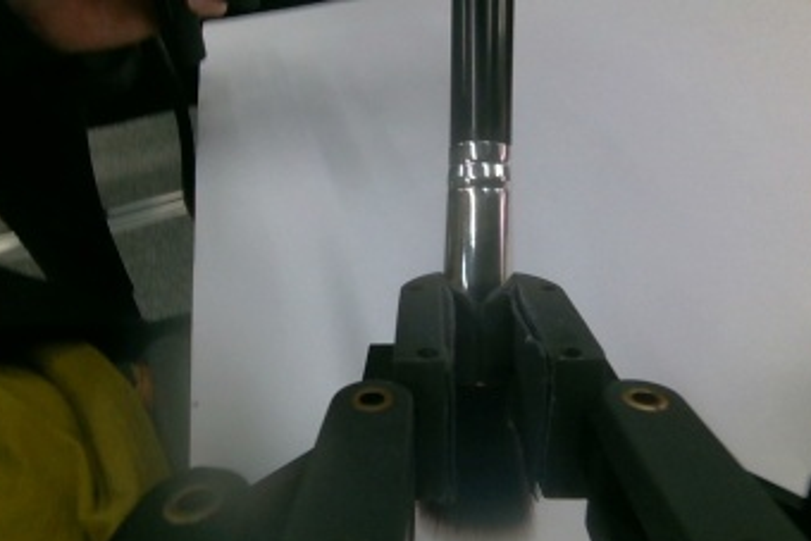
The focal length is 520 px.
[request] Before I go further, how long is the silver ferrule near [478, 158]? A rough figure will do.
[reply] 1 in
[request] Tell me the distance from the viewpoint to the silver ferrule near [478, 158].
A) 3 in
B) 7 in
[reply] A) 3 in
